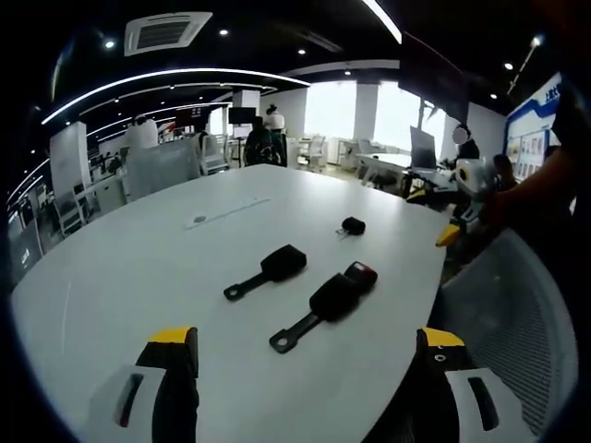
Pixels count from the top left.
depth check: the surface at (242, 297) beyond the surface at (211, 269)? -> No
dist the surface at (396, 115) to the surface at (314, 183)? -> 411.2 centimetres
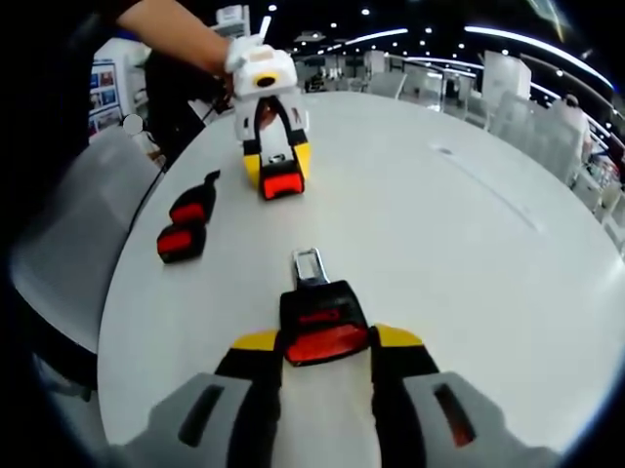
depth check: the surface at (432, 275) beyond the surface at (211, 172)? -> No
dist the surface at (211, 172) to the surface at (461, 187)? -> 42.6 centimetres
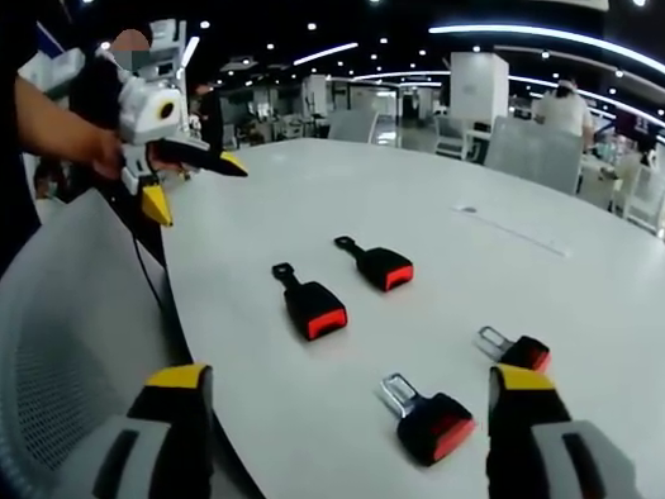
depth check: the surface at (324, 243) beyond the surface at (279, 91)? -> No
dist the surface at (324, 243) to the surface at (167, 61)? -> 264.6 centimetres
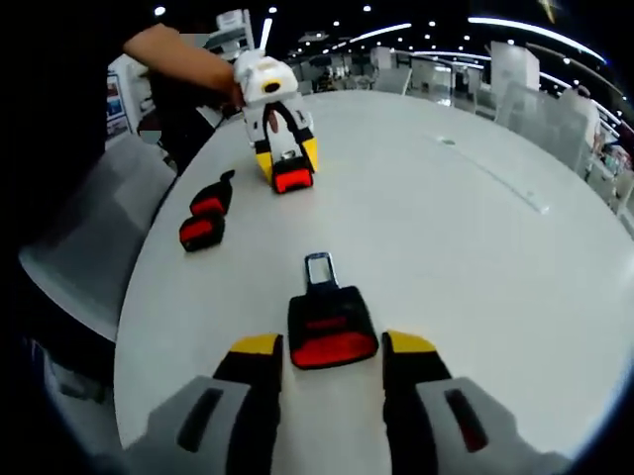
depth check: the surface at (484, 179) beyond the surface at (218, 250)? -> Yes
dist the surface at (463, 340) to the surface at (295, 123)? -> 31.9 centimetres
